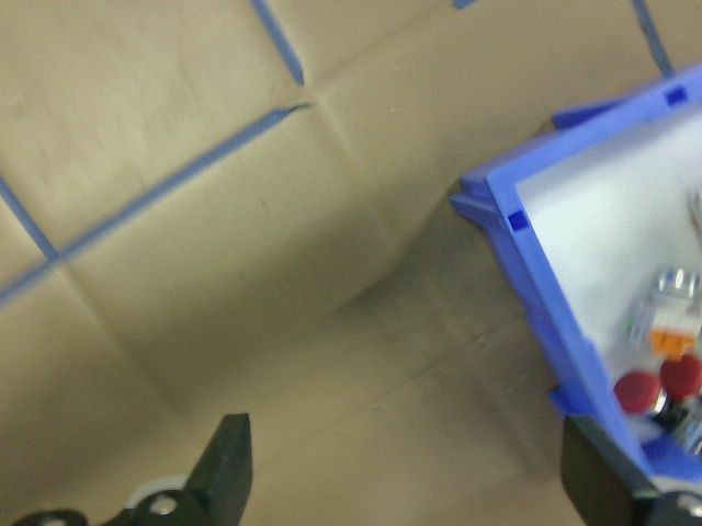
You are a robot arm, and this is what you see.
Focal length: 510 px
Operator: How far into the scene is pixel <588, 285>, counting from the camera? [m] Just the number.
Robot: 0.411
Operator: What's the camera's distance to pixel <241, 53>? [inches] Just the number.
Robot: 15.2
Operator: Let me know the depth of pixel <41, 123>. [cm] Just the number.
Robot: 39.1
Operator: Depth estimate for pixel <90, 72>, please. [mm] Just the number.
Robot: 386
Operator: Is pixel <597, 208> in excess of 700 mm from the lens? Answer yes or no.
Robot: No.
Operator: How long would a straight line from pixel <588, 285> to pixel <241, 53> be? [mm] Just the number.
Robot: 329
